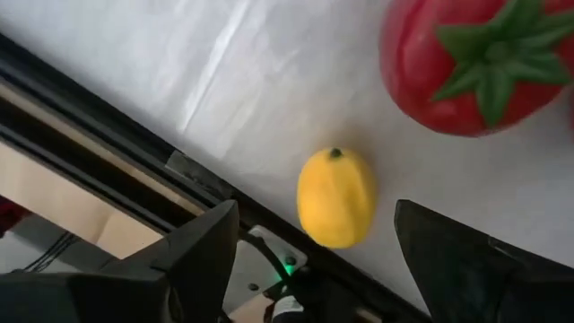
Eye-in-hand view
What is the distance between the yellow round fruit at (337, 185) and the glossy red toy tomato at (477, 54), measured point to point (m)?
0.090 meters
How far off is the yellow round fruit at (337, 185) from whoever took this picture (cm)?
16.2 centimeters
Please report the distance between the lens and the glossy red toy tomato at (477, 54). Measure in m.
0.094 meters
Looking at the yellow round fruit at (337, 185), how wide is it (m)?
0.047 meters
